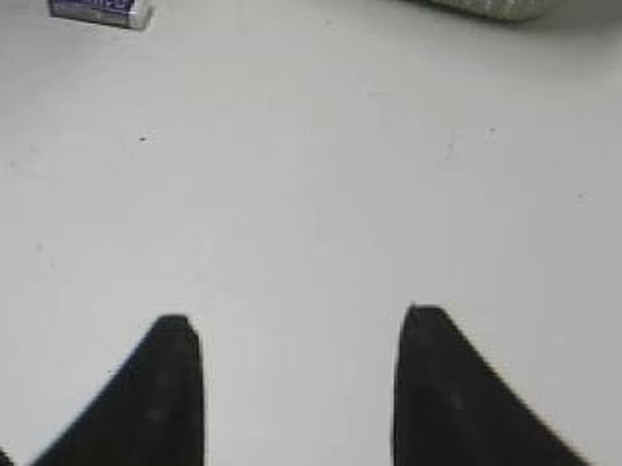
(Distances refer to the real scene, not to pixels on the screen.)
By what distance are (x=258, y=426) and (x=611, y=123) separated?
227mm

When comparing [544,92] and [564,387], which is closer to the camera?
[564,387]

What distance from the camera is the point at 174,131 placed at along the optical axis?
44.0 cm

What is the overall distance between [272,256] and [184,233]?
1.55 inches

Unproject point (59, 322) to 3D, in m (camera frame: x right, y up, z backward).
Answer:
(-0.099, -0.035, -0.380)

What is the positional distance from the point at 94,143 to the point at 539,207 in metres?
0.202

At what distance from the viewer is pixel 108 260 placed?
15.66 inches

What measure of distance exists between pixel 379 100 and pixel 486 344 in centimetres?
13.7

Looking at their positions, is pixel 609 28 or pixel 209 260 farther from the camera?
pixel 609 28

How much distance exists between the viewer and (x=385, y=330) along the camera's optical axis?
0.384 m

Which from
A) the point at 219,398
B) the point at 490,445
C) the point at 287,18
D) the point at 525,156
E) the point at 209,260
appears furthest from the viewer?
the point at 287,18

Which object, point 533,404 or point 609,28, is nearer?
point 533,404

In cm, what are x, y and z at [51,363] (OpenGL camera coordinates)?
(-9.9, -5.0, -37.0)

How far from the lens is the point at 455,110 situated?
45.7cm

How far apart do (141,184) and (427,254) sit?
129 mm

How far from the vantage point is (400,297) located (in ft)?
1.291

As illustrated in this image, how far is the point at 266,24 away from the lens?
0.487 m

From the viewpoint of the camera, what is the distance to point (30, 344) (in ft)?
1.231

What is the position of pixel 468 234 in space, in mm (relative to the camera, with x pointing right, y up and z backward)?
(68, -1, -414)

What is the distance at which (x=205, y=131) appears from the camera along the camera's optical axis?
441mm

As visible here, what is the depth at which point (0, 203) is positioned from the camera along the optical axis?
0.413 m

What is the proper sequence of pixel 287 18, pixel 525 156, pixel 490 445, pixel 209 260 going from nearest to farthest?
pixel 490 445
pixel 209 260
pixel 525 156
pixel 287 18
